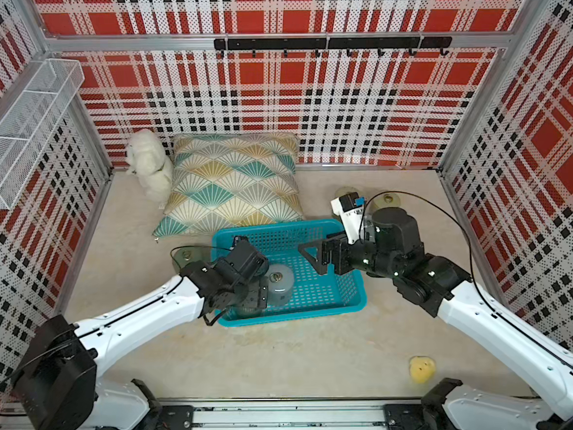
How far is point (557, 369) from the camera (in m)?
0.425
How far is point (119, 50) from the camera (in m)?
0.953
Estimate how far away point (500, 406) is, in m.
0.550
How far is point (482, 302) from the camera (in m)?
0.500
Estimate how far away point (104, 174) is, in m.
1.248
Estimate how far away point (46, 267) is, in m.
0.944
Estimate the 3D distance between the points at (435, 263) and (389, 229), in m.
0.087
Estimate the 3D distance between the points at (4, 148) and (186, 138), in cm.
50.4
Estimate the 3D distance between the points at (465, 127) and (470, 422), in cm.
84.4
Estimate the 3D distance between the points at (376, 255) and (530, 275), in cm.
55.2
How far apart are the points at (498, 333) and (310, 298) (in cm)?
50.9
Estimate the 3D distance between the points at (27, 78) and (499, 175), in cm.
125.1
